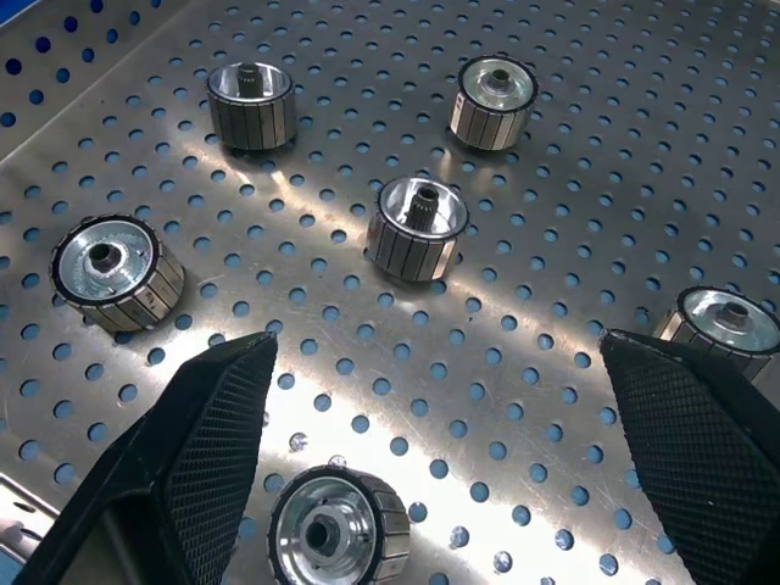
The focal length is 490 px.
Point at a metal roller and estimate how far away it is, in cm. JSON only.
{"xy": [496, 85], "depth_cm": 22.5}
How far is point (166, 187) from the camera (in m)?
0.225
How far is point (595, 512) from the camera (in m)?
0.175
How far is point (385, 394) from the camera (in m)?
0.188
